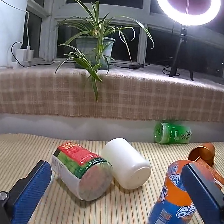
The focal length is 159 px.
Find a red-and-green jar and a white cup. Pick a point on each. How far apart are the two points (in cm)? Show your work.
Red-and-green jar: at (82, 174), depth ≈ 22.3 cm
White cup: at (126, 163), depth ≈ 27.9 cm
Gap in the image plane ≈ 6.9 cm
Depth gap = 27.9 - 22.3 = 5.6 cm
Straight-line distance = √(gap in the image plane² + depth gap²) = √(6.9² + 5.6²) = 8.9 cm
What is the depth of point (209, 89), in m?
0.466
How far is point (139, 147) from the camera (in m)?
0.445
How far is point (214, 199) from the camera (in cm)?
6.4
